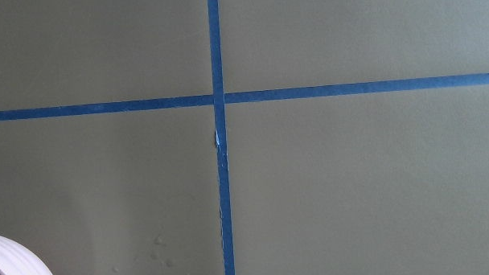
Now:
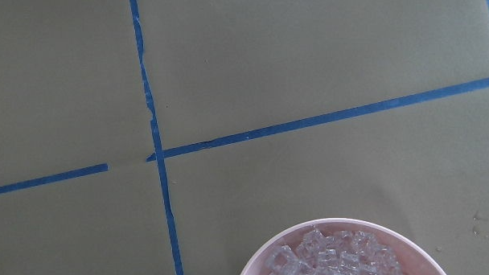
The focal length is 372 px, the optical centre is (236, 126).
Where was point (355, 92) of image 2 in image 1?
[61, 89]
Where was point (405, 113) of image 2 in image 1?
[107, 121]
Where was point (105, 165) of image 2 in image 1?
out of view
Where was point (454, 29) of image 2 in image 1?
[170, 37]
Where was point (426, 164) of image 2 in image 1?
[119, 179]
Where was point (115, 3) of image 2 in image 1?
out of view
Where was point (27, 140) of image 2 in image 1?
out of view
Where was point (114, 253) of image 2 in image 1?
out of view
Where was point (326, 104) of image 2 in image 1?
[30, 98]
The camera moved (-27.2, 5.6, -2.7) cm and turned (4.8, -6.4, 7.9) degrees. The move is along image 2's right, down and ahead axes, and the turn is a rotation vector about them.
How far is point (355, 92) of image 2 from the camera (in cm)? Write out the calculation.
Match in image 1: (61, 89)
Lens distortion: small
Corrected for the turn = (61, 89) rotated by (-4.8, 6.4, -7.9) degrees = (109, 142)
Parallax in x = 109 − 355 = -246 px
Pixels from centre = 109 − 236 = -127 px
Depth = (focal length × move right − pixels from centre × move ahead) ÷ parallax = (372 × (-27.2) − (-127) × (-2.7)) ÷ (-246) = (-10118.4 − 342.9) ÷ (-246) = -10461.3 ÷ (-246) = 42.5 cm
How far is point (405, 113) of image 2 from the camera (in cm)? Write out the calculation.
Match in image 1: (107, 121)
Lens distortion: small
Corrected for the turn = (107, 121) rotated by (-4.8, 6.4, -7.9) degrees = (154, 166)
Parallax in x = 154 − 405 = -251 px
Pixels from centre = 154 − 236 = -82 px
Depth = (focal length × move right − pixels from centre × move ahead) ÷ parallax = (372 × (-27.2) − (-82) × (-2.7)) ÷ (-251) = (-10118.4 − 221.4) ÷ (-251) = -10339.8 ÷ (-251) = 41.2 cm
